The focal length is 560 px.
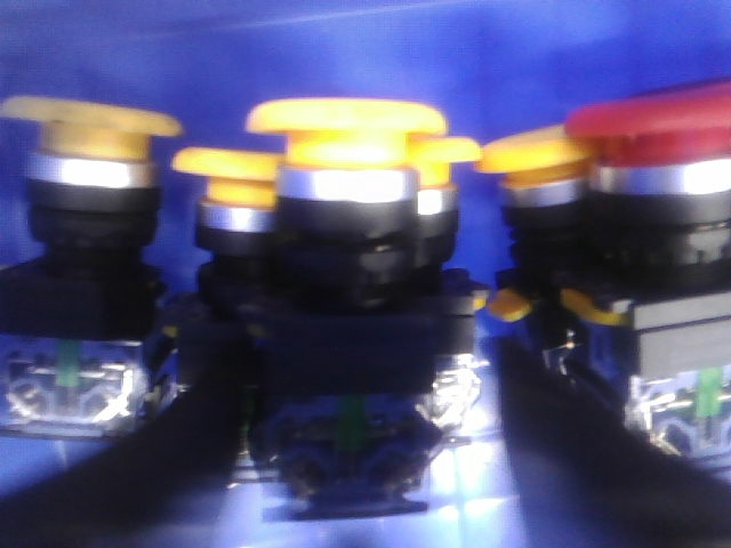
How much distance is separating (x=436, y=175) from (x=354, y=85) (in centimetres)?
4.2

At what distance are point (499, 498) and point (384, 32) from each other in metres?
0.142

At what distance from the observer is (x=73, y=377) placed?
129mm

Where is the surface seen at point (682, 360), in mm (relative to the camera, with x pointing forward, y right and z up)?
(112, 63, -22)

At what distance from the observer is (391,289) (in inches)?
4.31

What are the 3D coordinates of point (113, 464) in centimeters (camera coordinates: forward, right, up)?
(7.6, -3.4, -2.9)

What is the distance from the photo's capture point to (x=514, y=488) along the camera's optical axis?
94 mm

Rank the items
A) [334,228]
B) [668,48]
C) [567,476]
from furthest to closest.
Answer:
[668,48], [334,228], [567,476]

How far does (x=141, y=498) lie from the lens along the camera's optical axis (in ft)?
0.234

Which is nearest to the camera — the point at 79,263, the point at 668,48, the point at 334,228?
the point at 334,228

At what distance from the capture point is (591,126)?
0.111 metres

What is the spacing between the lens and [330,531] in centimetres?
16.9

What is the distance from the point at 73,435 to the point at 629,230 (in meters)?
0.130

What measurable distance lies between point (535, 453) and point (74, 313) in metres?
0.101

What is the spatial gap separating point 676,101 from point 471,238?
6.8cm

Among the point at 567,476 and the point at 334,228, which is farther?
the point at 334,228

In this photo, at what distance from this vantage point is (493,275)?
0.529ft

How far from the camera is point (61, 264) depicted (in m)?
0.128

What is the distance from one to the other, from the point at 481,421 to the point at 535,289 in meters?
0.052

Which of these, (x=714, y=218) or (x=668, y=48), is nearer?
(x=714, y=218)

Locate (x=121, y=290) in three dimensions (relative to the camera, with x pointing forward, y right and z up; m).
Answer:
(0.129, -0.056, -0.010)

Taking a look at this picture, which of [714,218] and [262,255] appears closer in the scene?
[714,218]

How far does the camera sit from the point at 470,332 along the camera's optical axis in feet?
0.448
